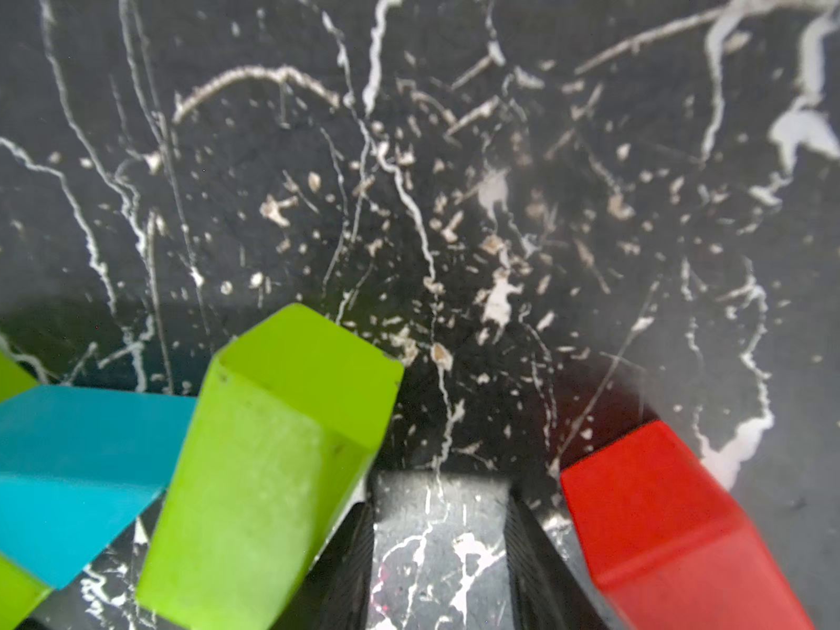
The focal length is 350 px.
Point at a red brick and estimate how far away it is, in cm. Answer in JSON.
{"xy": [670, 519], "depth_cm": 6.5}
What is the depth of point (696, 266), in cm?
7.4
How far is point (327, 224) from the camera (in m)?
0.077
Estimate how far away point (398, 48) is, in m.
0.066
